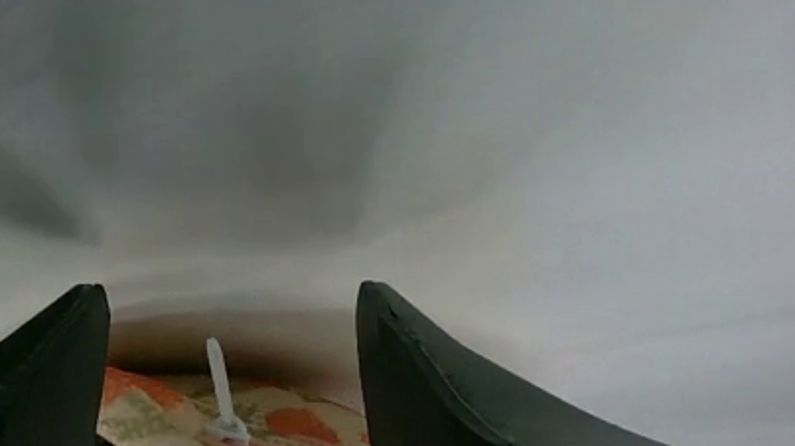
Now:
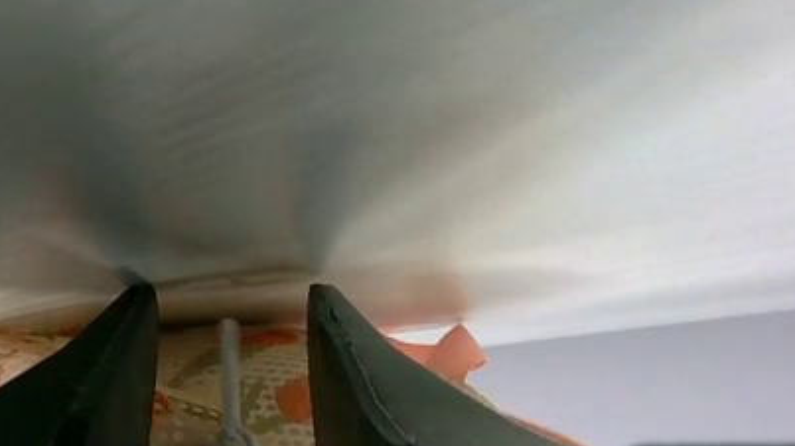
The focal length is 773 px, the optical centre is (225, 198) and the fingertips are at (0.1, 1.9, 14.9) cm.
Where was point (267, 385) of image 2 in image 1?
[259, 409]
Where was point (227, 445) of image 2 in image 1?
[223, 427]
